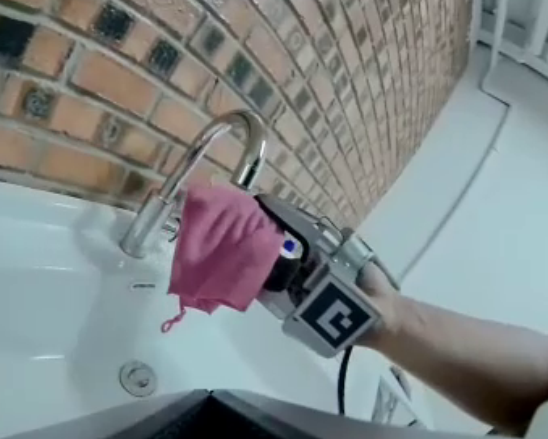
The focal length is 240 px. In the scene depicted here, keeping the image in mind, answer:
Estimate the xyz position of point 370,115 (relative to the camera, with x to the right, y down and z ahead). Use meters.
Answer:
(0.319, -0.335, 0.800)

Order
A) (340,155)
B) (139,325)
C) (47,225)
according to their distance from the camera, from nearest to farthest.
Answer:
(47,225), (139,325), (340,155)

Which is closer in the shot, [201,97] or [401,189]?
[201,97]

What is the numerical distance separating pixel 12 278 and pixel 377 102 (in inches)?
38.68

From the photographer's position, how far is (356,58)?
58.4 cm

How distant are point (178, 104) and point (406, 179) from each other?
1.45 metres

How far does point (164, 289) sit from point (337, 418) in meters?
0.36

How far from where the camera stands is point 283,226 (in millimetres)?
276

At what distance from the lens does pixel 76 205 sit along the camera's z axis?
0.894 feet

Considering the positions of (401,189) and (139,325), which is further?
(401,189)

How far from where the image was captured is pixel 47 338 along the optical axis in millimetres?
195

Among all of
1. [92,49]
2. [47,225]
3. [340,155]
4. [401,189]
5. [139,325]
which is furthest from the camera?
[401,189]

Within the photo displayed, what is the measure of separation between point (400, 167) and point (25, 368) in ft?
5.47

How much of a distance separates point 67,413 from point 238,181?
35.3 centimetres

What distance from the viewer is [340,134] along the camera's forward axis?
0.73 metres

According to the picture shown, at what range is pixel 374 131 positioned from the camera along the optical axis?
887 millimetres

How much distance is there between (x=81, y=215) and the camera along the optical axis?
0.28 m

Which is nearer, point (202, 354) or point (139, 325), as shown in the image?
point (139, 325)

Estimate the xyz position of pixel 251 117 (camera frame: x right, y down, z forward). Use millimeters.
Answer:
(-21, -111, 264)

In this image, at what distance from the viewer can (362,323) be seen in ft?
0.62

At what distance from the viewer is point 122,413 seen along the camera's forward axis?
54mm

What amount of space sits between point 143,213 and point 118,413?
1.016 feet

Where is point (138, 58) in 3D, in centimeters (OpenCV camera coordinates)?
(-15.5, -21.5, 25.9)
